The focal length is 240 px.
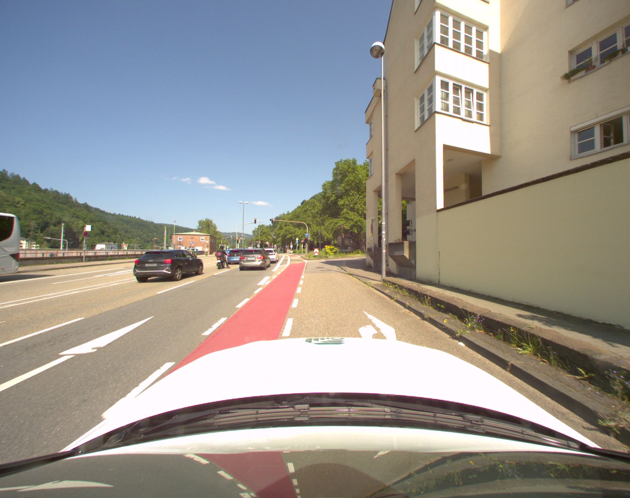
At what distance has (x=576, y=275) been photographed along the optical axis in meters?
4.52

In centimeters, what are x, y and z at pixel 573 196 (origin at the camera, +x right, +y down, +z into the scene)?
(509, -101, 455)

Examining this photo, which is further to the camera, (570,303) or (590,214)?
(570,303)

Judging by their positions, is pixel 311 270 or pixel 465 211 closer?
pixel 465 211

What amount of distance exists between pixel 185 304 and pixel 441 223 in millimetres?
8823

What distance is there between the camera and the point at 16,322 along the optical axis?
5355 millimetres

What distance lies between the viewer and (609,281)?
403 cm

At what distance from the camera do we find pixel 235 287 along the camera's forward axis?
372 inches

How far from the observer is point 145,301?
282 inches

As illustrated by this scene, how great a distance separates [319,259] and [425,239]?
64.8ft

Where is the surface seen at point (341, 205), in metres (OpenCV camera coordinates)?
(5.12, -8.11, 45.42)

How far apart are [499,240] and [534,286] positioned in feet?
4.68

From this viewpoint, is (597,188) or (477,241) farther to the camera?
(477,241)

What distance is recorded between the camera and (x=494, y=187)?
10.5m

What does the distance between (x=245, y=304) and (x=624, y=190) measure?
7.95 meters

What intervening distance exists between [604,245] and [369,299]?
4.80m

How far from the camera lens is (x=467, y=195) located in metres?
15.2

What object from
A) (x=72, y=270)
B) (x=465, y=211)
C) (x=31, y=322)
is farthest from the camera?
(x=72, y=270)

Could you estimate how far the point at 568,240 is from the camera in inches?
184

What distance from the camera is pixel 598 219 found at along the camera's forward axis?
165 inches

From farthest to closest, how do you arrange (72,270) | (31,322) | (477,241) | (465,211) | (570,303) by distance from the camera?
(72,270) → (465,211) → (477,241) → (31,322) → (570,303)

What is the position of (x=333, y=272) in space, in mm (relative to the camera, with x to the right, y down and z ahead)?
(1143, 1422, 14438)

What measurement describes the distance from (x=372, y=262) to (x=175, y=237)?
7863 centimetres
